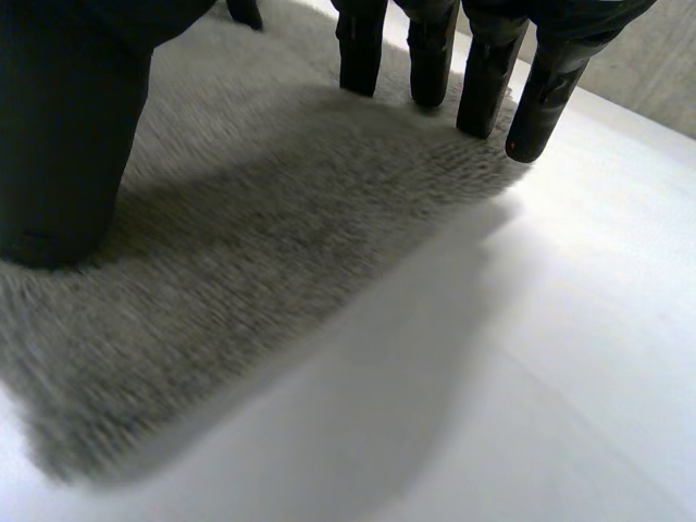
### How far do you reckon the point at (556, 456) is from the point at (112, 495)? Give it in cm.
11.4 cm

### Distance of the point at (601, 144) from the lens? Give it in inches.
14.7 in

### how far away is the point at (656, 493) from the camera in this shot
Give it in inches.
4.7 in

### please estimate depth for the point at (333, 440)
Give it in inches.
4.3 in

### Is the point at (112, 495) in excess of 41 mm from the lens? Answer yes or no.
yes

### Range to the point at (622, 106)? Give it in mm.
559 mm

